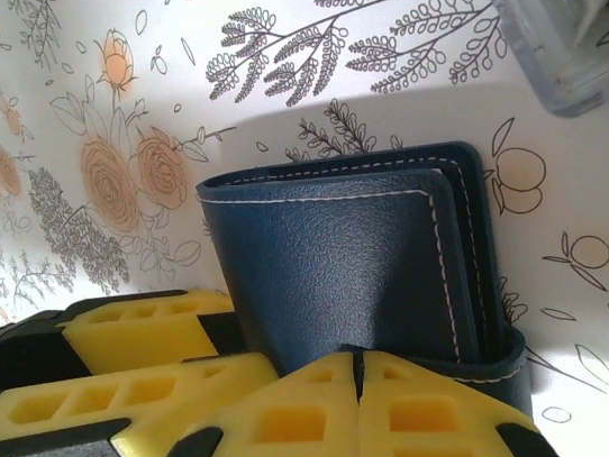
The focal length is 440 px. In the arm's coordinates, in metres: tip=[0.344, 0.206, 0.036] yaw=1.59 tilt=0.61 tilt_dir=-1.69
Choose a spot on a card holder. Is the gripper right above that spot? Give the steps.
Card holder: pixel (365, 249)
Where the gripper would land: (412, 317)
Gap right in the picture ≈ -0.001 m
Gap up in the picture ≈ 0.027 m
Picture right, in the arm's axes = (cos(yaw), sin(yaw)) = (cos(1.59), sin(1.59)) = (-0.019, 1.000)
Picture up, in the arm's axes = (-sin(yaw), cos(yaw)) = (-1.000, -0.019)
Move = gap right * picture right + gap up * picture up = -0.001 * (-0.019, 1.000) + 0.027 * (-1.000, -0.019) = (-0.027, -0.002) m
Goal = tip + move = (0.344, 0.206) + (-0.027, -0.002) = (0.317, 0.204) m
Length of the move = sqrt((-0.027)^2 + (-0.002)^2) = 0.027 m
Lined up (within 0.02 m)? 0.027 >= 0.02, so no
